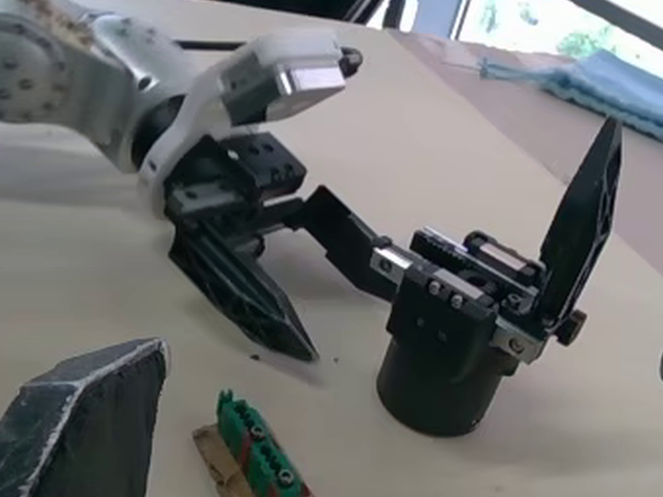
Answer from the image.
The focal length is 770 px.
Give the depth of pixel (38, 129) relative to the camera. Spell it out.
Seventeen inches

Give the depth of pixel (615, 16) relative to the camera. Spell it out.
Forty-eight inches

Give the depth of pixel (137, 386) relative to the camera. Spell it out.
Four inches

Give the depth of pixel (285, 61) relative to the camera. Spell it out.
Twelve inches

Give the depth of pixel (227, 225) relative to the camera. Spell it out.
Thirteen inches

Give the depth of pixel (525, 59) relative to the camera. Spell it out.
Thirty-five inches

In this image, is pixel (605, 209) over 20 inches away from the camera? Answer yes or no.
No

